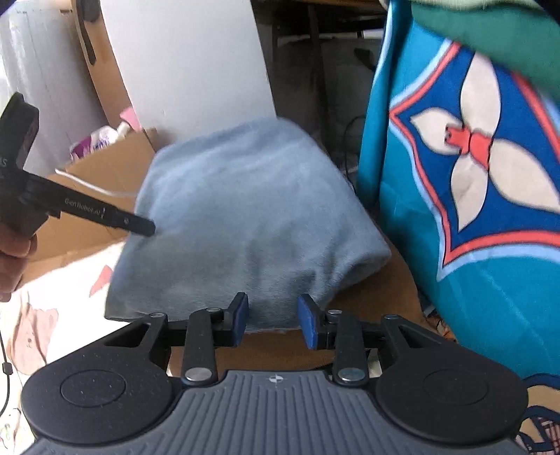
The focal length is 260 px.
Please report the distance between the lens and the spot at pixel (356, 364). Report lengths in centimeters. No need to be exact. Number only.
6
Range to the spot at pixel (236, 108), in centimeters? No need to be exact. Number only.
41
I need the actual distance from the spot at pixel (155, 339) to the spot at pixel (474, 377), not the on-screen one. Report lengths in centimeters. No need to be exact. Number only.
10
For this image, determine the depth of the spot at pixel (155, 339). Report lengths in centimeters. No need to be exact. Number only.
7
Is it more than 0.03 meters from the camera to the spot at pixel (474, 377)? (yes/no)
Yes
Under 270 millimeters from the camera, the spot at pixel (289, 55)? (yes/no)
No
